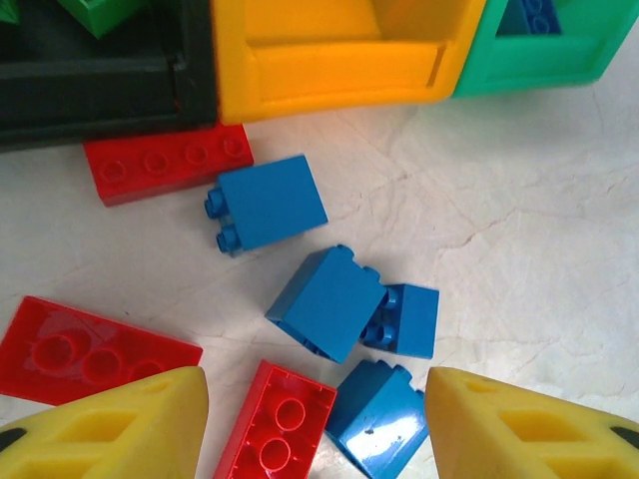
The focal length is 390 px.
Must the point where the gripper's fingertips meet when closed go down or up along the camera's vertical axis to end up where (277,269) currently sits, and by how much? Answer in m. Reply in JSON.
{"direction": "up", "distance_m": 0.021}

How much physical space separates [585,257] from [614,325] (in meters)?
0.050

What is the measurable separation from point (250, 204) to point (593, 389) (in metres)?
0.249

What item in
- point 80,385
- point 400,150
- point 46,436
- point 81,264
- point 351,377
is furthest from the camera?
point 400,150

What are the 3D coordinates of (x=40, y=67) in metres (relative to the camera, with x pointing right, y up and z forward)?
(-0.087, 0.055, 0.123)

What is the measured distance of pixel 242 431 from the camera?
0.154 m

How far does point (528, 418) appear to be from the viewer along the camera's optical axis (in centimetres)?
7.0

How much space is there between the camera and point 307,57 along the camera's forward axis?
156 mm

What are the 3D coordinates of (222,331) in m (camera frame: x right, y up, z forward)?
(-0.041, -0.041, 0.175)

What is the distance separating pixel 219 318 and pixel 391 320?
0.078 meters

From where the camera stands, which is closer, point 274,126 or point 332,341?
point 332,341

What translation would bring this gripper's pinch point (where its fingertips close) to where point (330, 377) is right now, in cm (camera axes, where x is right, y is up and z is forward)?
(0.8, -3.1, 9.6)

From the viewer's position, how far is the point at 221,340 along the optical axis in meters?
0.174

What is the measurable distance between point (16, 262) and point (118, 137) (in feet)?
0.212

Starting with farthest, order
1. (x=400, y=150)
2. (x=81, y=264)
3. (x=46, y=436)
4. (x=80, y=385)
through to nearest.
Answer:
(x=400, y=150) > (x=81, y=264) > (x=80, y=385) > (x=46, y=436)

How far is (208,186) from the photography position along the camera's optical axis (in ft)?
0.597

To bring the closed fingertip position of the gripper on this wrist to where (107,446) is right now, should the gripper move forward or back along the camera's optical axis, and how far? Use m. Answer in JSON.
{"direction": "back", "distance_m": 0.034}

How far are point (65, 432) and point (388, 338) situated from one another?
132mm

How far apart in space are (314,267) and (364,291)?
0.024 metres

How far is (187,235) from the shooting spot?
17.6 cm

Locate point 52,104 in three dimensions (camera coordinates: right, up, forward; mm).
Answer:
(-87, 46, 129)

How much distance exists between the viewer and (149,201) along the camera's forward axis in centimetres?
17.2

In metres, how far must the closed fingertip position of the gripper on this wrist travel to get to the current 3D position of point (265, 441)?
0.077

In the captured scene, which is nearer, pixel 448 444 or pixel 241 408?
pixel 448 444

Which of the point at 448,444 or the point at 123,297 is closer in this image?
the point at 448,444

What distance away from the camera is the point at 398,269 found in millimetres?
211

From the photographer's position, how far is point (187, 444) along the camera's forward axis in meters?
0.080
